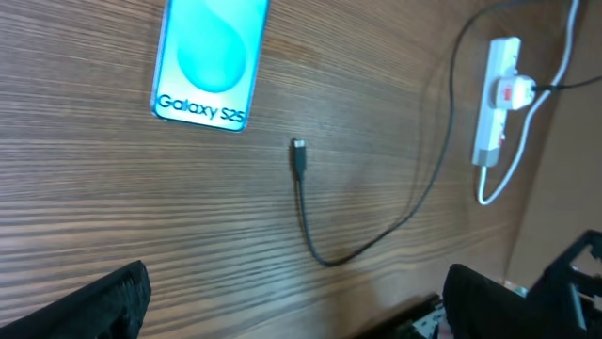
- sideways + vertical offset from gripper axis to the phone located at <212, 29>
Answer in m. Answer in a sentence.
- The alignment correction needed for the phone located at <212, 29> in gripper coordinates is 0.062 m to the left and 0.067 m up.
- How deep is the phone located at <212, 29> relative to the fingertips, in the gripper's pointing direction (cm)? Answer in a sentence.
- To be level with the phone located at <212, 29>, the gripper must still advance 16.2 cm.
